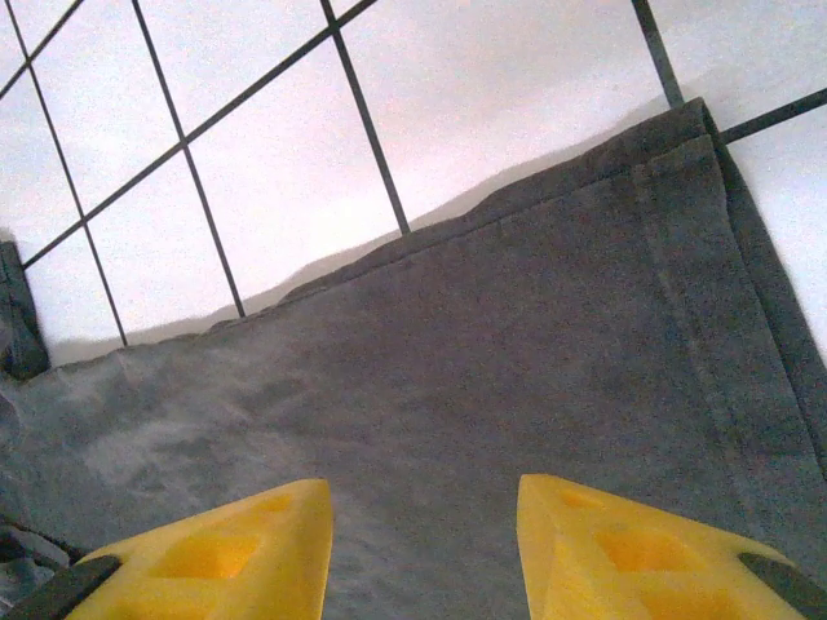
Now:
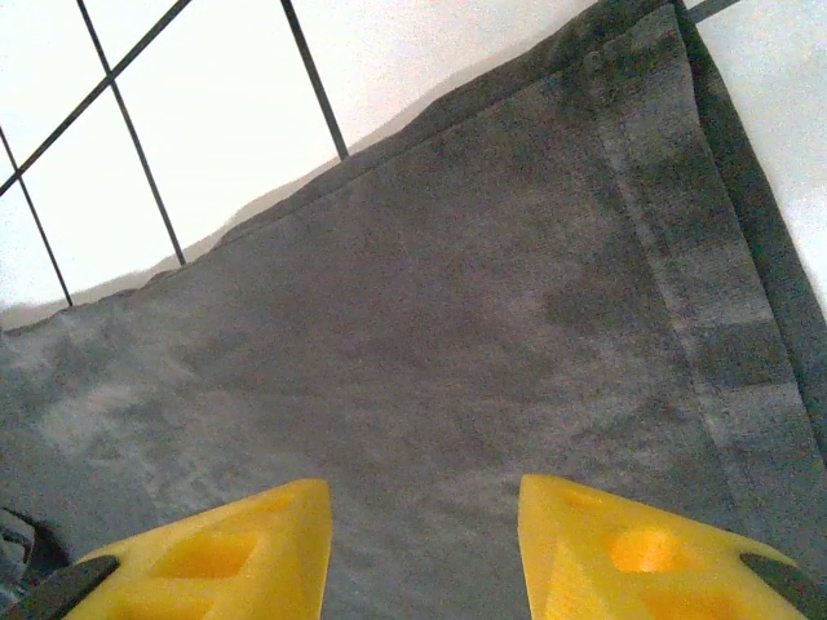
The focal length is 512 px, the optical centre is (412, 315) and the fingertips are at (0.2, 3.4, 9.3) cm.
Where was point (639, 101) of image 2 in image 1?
[679, 209]
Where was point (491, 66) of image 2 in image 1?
[545, 166]
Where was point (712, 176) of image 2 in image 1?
[742, 275]
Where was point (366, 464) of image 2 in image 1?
[412, 508]
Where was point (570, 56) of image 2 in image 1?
[618, 166]
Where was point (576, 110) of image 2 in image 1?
[623, 212]
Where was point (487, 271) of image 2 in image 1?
[536, 341]
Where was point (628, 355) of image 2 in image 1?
[663, 422]
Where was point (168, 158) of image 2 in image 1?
[235, 219]
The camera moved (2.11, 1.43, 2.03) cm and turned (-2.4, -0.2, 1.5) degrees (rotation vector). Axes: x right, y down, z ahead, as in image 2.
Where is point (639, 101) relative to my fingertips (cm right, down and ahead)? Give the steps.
Match in image 1: (679, 209)
Lens distortion: small
With the camera's turn undone = (679, 209) rotated by (2.4, 0.2, -1.5) degrees = (681, 179)
Shift in y = 179 - 101 = 78 px
Pixels from centre = 179 - 315 = -136 px
Depth = (focal length * move down - pixels from centre * move ahead) / shift = (512 * 1.43 - (-136) * 2.03) / 78 = (732.16 - (-276.08)) / 78 = 1008.24 / 78 = 12.9 cm
Right of the camera = (x - centre x) * depth / focal length = (639 - 412) * 12.9 / 512 = 5.7 cm
Down from the camera = (y - centre y) * depth / focal length = (101 - 315) * 12.9 / 512 = -5.4 cm
Offset = (right, down, depth) - fingertips = (5.7, -5.4, 12.9) - (0.2, 3.4, 9.3) = (5.5, -8.8, 3.6) cm
If I closed now, would that point be between the fingertips? no
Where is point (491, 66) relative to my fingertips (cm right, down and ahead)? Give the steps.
Match in image 1: (545, 166)
Lens distortion: small
With the camera's turn undone = (545, 166) rotated by (2.4, 0.2, -1.5) degrees = (544, 139)
Shift in y = 139 - 66 = 73 px
Pixels from centre = 139 - 315 = -176 px
Depth = (focal length * move down - pixels from centre * move ahead) / shift = (512 * 1.43 - (-176) * 2.03) / 73 = (732.16 - (-357.28)) / 73 = 1089.44 / 73 = 14.9 cm
Right of the camera = (x - centre x) * depth / focal length = (491 - 412) * 14.9 / 512 = 2.3 cm
Down from the camera = (y - centre y) * depth / focal length = (66 - 315) * 14.9 / 512 = -7.2 cm
Offset = (right, down, depth) - fingertips = (2.3, -7.2, 14.9) - (0.2, 3.4, 9.3) = (2.1, -10.6, 5.6) cm
If I closed now, would that point be between the fingertips? no
